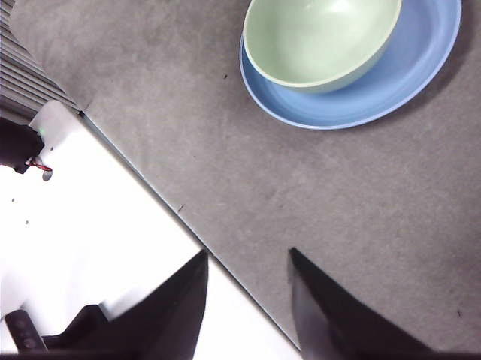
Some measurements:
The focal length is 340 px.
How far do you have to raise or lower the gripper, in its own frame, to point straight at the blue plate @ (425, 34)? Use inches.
Go 3.3 inches up.

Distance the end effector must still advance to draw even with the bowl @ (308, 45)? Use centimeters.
27.5 centimeters ahead.

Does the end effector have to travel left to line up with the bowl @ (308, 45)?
No

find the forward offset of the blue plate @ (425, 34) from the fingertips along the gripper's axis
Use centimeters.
Approx. 22.6 centimeters.

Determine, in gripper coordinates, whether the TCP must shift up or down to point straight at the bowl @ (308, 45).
The gripper should go up.

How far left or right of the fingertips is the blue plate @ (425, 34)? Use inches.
Close to 6.3 inches to the right.

